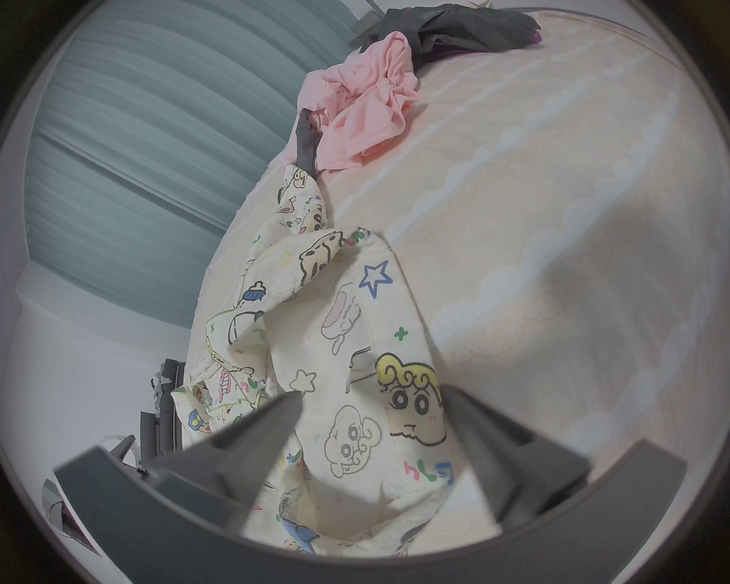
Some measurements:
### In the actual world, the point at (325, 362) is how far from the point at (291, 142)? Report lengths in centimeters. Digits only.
38.8

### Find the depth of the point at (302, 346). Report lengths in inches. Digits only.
5.9

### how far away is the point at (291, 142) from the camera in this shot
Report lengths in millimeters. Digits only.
303

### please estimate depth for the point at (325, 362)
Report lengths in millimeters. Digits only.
137

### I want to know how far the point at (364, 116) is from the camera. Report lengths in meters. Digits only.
0.178

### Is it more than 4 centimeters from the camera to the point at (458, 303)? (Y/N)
Y

